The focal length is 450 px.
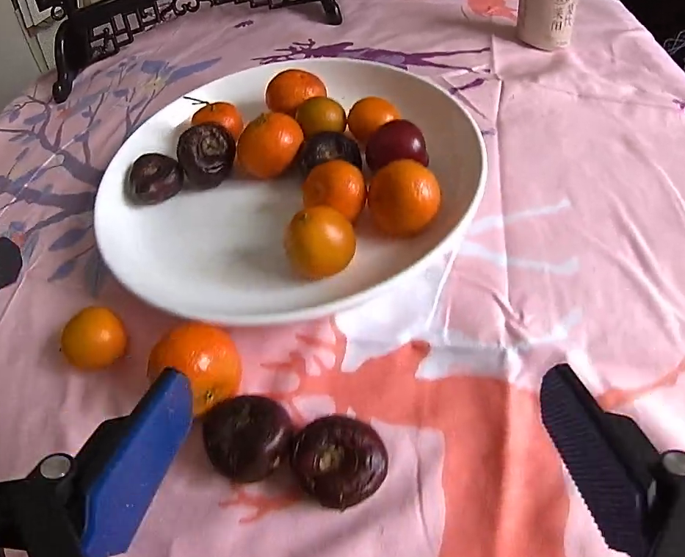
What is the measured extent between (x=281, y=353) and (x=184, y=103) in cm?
23.2

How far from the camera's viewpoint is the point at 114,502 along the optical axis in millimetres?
72

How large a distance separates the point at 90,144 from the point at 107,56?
0.239 metres

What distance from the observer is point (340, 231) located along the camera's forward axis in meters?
0.224

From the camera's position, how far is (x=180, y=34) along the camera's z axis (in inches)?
20.67

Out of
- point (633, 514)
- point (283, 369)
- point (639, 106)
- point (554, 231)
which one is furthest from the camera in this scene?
point (639, 106)

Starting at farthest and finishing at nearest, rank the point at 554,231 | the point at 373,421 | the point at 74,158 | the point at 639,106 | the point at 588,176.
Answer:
the point at 74,158
the point at 639,106
the point at 588,176
the point at 554,231
the point at 373,421

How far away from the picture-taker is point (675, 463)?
0.206 ft

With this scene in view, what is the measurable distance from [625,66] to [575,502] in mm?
429

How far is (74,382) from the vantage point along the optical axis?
0.741ft

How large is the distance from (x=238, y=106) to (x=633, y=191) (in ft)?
1.029

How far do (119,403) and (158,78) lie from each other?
14.66 inches

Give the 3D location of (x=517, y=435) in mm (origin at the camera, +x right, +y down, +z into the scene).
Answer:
(77, 72, 184)

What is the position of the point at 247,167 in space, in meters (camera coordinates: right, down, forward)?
(-0.064, -0.073, 0.290)

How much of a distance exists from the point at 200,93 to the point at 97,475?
0.338 meters

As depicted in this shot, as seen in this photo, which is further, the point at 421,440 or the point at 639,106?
the point at 639,106

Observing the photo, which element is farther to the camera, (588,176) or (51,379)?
(588,176)

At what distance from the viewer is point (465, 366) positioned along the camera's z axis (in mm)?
210

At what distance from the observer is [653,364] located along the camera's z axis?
0.627 feet

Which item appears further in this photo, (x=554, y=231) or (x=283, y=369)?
(x=554, y=231)

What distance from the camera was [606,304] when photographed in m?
0.217

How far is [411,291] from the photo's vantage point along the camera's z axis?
24.1 centimetres

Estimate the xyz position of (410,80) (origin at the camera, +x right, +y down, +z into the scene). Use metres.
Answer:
(0.051, -0.151, 0.320)
